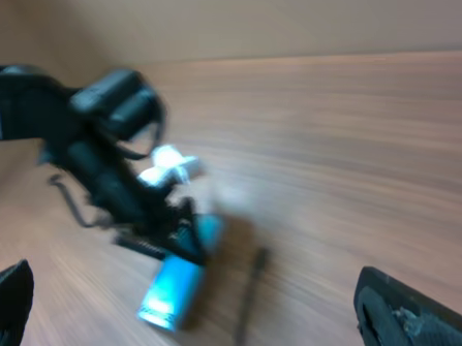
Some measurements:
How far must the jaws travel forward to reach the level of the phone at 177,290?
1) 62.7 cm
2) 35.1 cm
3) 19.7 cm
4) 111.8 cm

3

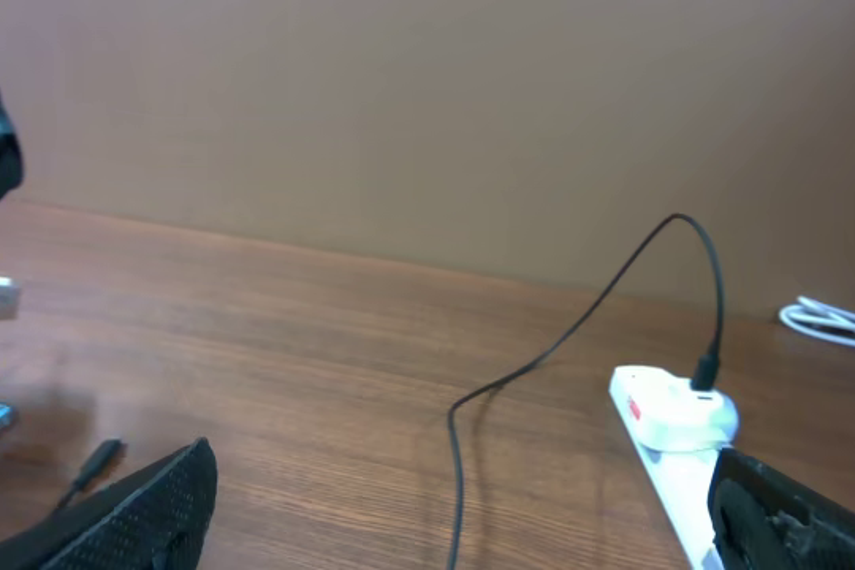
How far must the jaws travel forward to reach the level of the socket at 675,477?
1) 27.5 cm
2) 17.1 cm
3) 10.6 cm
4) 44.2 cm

2

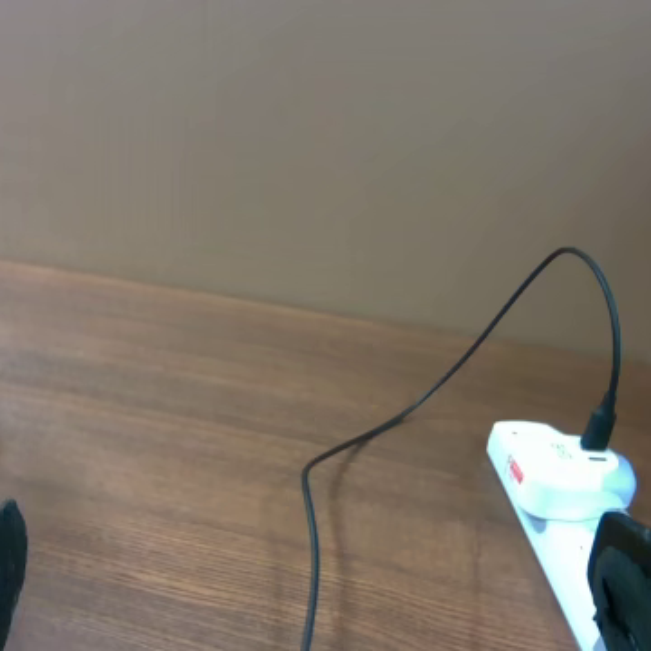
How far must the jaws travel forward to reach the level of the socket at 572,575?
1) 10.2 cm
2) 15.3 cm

2

